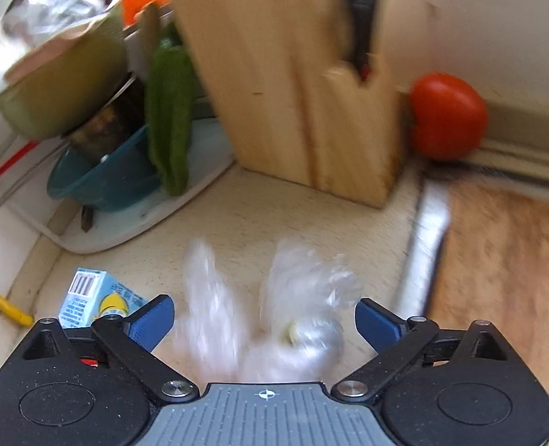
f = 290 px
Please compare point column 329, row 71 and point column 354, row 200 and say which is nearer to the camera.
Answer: Point column 329, row 71
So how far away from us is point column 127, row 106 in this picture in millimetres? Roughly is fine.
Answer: ~269 millimetres
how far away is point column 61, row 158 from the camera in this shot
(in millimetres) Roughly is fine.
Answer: ~309 millimetres
